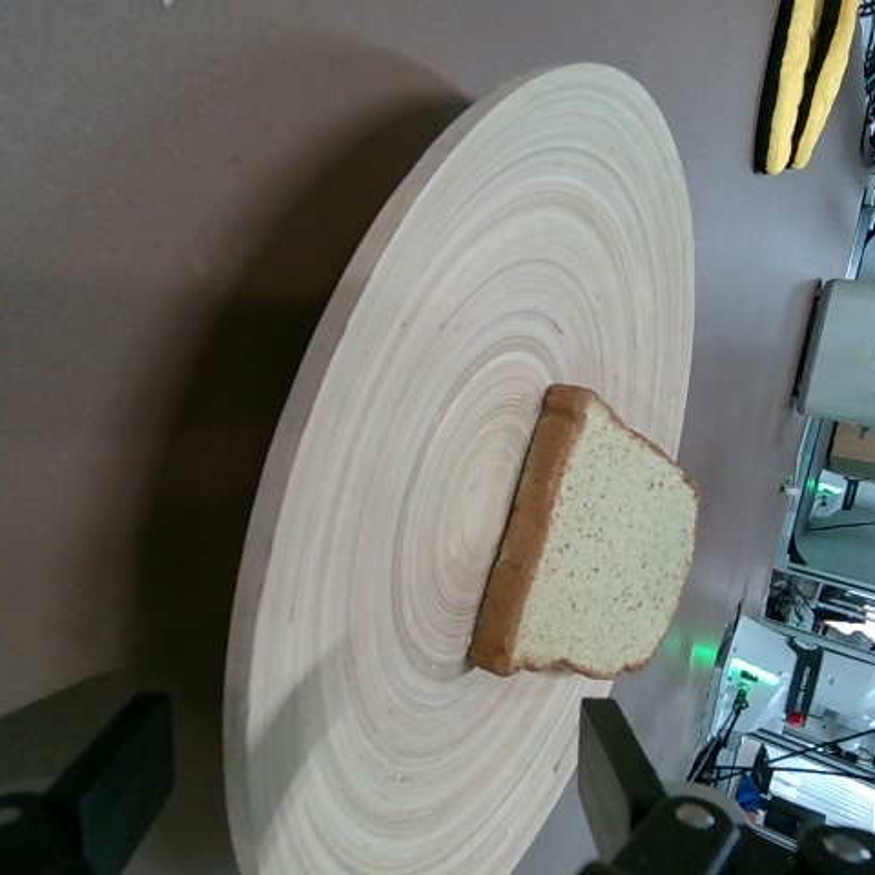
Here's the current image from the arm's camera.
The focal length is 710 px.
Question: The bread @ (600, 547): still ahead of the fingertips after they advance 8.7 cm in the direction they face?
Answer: yes

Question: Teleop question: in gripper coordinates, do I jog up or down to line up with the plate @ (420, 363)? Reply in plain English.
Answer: In the gripper's frame, pointing straight at the plate @ (420, 363) requires the gripper to move up.

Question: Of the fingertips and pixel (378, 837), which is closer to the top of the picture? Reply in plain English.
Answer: The fingertips are closer to the top edge than pixel (378, 837).

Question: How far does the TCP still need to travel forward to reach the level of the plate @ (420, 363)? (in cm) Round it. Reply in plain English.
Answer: Counting only the direction the gripper points, the plate @ (420, 363) is ahead of the jaw tips by 4 cm.

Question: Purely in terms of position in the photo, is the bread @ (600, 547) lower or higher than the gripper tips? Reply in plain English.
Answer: In the photo, the bread @ (600, 547) appears higher than the gripper tips.

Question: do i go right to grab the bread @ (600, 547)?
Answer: yes

